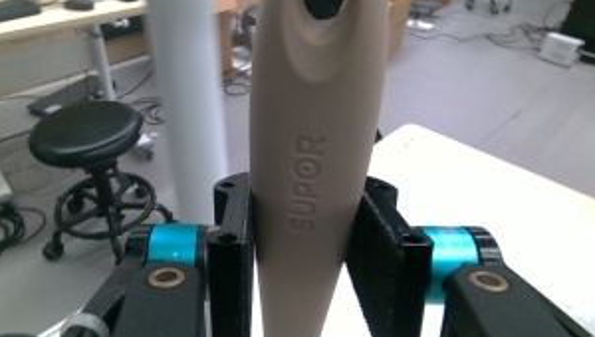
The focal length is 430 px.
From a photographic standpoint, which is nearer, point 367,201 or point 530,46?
point 367,201

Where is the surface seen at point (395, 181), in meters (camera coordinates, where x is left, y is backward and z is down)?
(-0.160, -0.729, 0.022)

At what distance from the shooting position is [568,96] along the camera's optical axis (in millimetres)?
2541

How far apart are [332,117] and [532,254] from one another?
2.071 feet

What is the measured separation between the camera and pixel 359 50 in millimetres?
77

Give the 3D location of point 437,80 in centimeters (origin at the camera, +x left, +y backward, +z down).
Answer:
(-80.4, -260.3, -51.0)

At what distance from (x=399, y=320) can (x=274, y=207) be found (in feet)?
0.107

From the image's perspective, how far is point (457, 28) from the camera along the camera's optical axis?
11.078 ft

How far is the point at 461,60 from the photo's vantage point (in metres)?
2.882

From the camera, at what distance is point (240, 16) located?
9.037 ft

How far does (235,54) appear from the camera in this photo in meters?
2.599

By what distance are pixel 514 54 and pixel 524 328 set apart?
3.361 meters

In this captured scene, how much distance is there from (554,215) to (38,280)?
134.8 cm

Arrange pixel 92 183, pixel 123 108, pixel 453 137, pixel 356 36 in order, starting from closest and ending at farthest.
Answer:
pixel 356 36
pixel 123 108
pixel 92 183
pixel 453 137

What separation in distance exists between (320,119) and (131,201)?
1.504m

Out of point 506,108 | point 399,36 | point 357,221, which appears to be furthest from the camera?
point 399,36

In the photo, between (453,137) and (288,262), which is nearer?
(288,262)

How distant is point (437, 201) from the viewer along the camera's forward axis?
2.278 feet

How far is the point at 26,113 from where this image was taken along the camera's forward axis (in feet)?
6.677

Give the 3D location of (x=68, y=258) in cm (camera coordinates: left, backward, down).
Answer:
(74.8, -133.1, 29.4)

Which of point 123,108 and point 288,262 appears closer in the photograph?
point 288,262

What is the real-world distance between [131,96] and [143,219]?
44.91 inches

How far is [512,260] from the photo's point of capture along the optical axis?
601 mm
